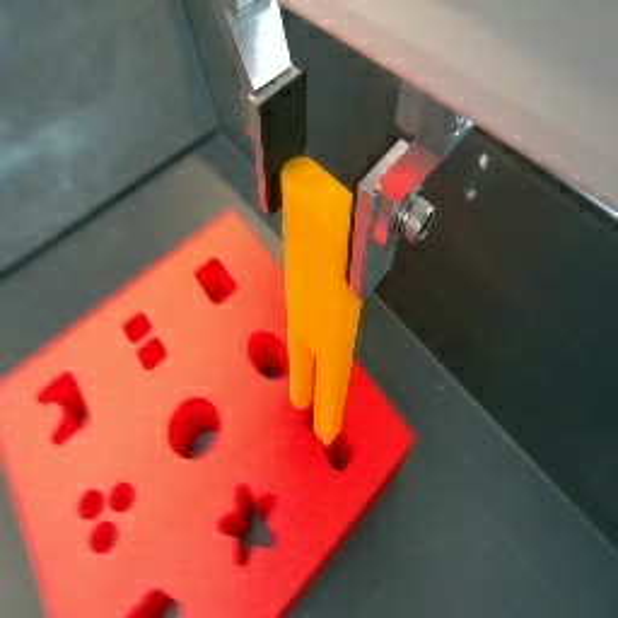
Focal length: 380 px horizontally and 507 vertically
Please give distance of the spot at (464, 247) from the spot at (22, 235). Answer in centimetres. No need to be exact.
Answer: 45cm
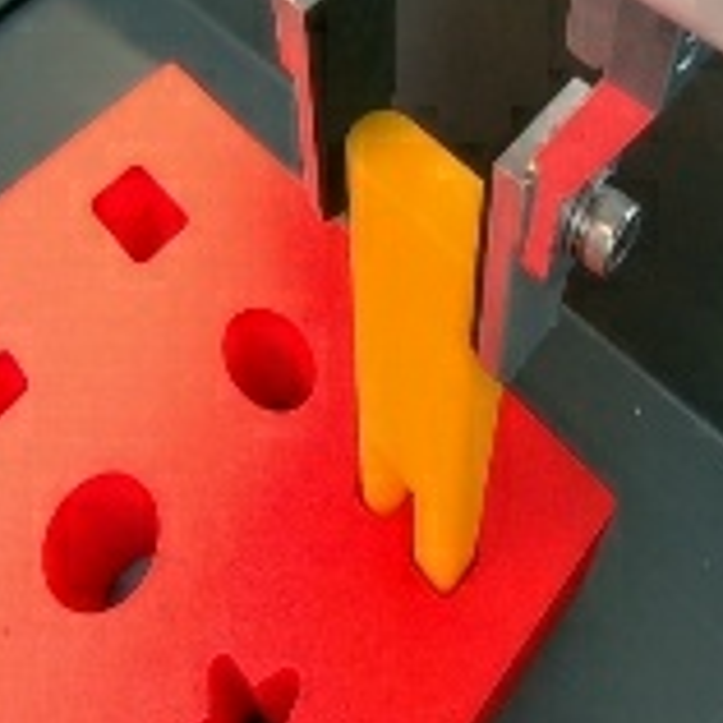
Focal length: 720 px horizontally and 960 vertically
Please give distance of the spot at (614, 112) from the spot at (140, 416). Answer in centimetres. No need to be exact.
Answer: 18cm
